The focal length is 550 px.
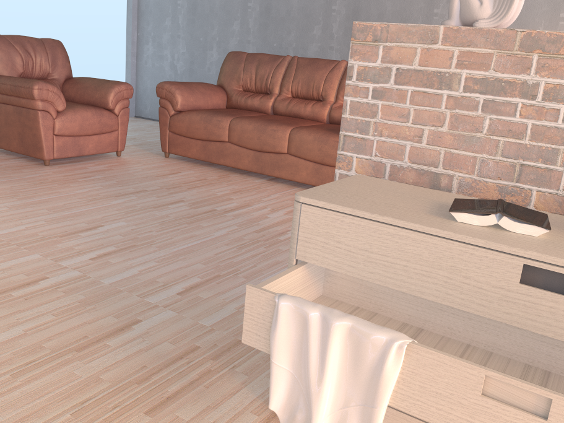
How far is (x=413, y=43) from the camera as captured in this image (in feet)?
5.15

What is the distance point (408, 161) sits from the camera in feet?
5.38

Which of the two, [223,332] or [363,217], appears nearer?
[363,217]

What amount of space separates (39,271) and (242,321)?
0.90 meters

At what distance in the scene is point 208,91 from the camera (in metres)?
4.93

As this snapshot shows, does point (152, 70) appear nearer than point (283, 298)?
No

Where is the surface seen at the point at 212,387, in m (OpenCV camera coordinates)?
(-0.20, 0.51, 1.59)

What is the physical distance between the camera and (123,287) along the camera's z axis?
2168 mm

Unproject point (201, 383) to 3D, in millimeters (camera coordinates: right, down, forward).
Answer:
(-234, 499, 1597)

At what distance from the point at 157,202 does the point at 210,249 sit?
2.84ft

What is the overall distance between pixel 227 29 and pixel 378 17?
1.85m

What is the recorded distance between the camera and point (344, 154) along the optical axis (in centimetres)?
175

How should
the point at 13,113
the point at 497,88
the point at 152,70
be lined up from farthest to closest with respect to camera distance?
1. the point at 152,70
2. the point at 13,113
3. the point at 497,88

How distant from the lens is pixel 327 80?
4601mm

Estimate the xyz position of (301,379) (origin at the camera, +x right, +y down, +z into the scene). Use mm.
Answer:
(41, 350, 1146)

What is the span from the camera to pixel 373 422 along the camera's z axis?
1069mm

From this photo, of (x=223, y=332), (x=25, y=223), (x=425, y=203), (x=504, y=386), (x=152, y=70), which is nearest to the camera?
(x=504, y=386)

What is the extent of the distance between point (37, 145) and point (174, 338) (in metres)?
2.77

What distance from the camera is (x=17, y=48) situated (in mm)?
4361

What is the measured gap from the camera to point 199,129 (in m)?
4.48

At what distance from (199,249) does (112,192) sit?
3.79 feet

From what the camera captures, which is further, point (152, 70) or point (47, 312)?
point (152, 70)

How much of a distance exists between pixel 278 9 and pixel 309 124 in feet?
7.09
